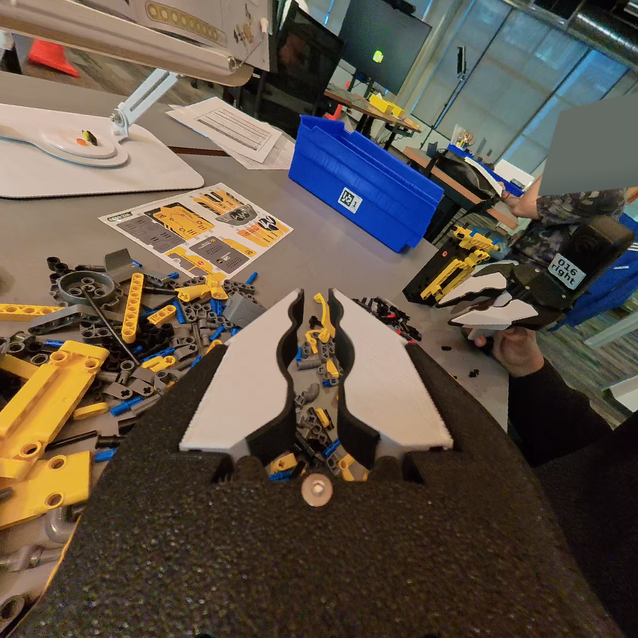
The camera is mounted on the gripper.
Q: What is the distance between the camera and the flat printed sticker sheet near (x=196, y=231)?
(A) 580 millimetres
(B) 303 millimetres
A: (B)
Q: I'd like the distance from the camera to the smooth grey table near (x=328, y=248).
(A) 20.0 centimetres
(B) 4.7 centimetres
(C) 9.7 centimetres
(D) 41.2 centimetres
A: (D)
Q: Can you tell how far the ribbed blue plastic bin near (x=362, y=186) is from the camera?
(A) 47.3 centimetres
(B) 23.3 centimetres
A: (A)
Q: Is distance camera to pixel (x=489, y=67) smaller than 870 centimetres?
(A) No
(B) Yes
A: (B)
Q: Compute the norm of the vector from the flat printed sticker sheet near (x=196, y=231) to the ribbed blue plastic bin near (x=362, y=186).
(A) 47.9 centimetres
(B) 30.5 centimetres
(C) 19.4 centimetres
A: (B)
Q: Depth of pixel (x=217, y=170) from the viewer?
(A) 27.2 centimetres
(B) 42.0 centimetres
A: (B)
